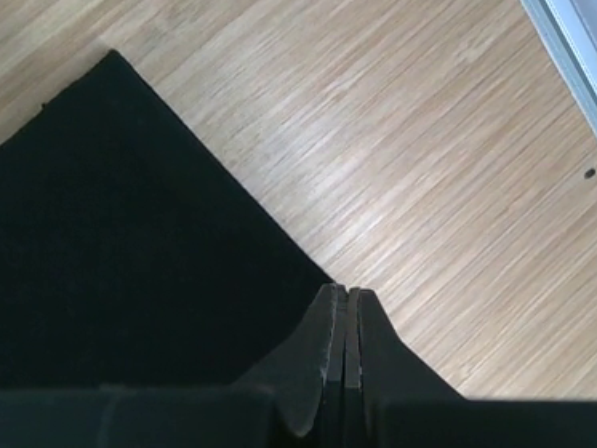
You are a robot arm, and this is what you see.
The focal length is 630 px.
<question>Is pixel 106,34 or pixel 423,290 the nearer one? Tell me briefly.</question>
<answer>That's pixel 106,34.</answer>
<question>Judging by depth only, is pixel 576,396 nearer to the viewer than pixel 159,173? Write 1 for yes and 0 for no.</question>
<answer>0</answer>
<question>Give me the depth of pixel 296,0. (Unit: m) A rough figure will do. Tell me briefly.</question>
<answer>Depth: 0.17 m.</answer>
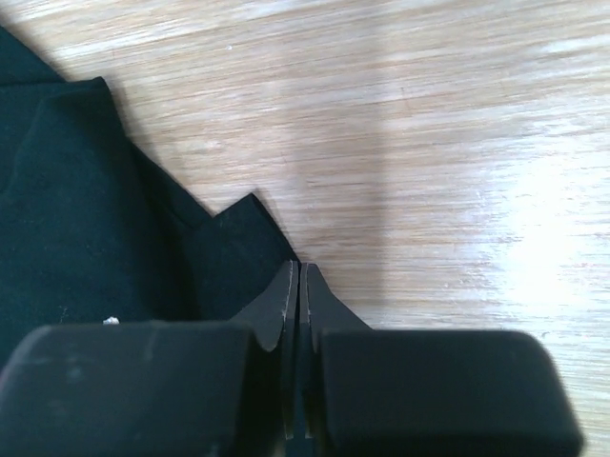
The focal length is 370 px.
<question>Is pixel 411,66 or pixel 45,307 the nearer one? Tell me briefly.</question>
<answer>That's pixel 411,66.</answer>
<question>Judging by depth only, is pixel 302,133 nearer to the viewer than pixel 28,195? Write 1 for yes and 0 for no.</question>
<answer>1</answer>
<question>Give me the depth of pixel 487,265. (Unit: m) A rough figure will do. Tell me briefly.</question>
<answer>Depth: 0.13 m.</answer>
